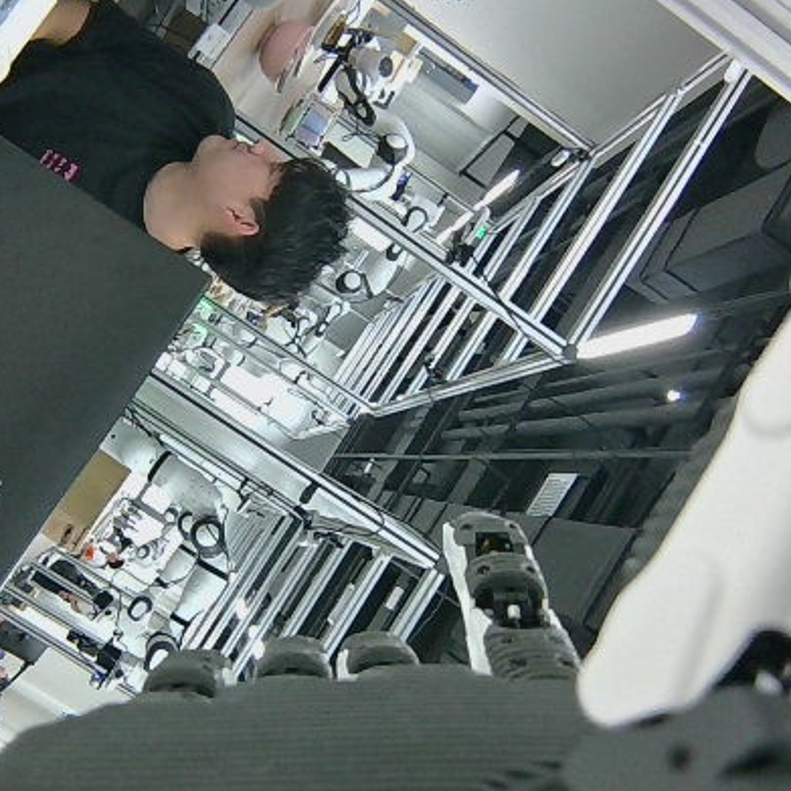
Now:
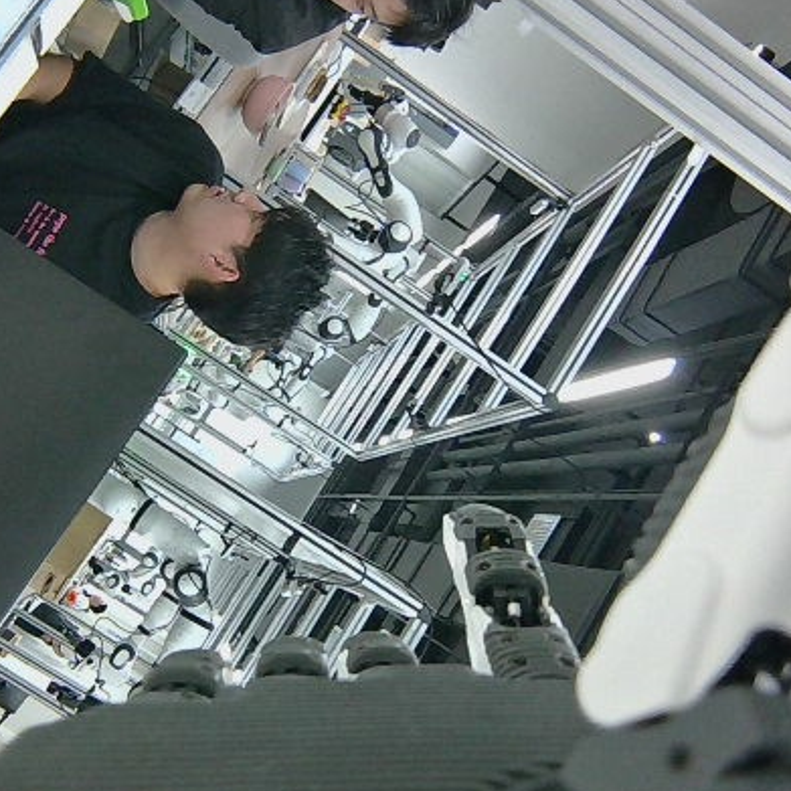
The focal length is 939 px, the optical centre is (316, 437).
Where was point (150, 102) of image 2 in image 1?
[166, 49]
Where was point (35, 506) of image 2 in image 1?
[62, 430]
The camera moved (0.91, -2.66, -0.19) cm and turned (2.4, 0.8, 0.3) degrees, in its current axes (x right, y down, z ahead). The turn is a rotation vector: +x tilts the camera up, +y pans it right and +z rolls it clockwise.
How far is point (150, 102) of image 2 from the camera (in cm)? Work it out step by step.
In image 1: (166, 49)
Lens distortion: small
Corrected for the turn = (166, 49) rotated by (-2.4, -0.8, -0.3) degrees = (153, 94)
Parallax in y = 94 - 102 = -8 px, too small to triangulate
Depth by eye: about 155.7 cm
